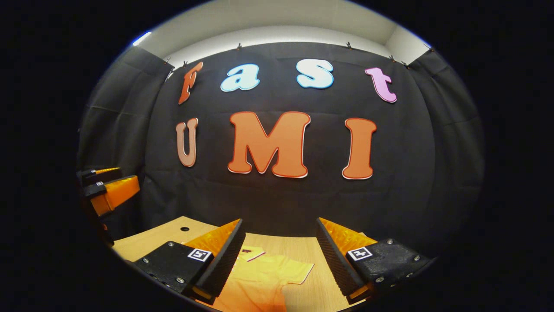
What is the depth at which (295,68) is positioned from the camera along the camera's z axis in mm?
538

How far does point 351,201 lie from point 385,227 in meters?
0.372

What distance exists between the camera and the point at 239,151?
23.04 inches

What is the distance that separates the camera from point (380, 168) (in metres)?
0.519

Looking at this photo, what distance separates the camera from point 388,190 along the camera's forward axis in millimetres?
523

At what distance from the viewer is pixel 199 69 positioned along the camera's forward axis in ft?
1.993

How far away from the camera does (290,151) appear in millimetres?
559

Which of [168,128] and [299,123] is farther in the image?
[168,128]

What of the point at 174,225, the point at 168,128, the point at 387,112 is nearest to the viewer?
the point at 387,112

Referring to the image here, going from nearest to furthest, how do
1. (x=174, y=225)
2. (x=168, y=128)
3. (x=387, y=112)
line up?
(x=387, y=112)
(x=174, y=225)
(x=168, y=128)

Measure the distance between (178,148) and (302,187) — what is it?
70.5cm

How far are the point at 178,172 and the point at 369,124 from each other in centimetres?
104.0

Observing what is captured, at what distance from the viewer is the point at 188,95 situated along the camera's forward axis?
61.9 centimetres

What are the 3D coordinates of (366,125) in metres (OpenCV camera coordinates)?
(0.393, -0.174, 0.508)

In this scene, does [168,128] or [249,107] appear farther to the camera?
[168,128]

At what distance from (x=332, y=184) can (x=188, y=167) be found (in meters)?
0.735

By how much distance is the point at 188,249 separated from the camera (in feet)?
0.202

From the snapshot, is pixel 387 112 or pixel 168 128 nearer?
pixel 387 112

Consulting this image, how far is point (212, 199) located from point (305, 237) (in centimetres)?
54.1

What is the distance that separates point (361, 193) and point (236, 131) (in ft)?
2.132

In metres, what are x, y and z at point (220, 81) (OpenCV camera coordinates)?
(-0.301, -0.470, 0.590)

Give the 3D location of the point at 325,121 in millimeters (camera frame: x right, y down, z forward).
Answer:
(198, -176, 532)

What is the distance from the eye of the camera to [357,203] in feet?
1.830
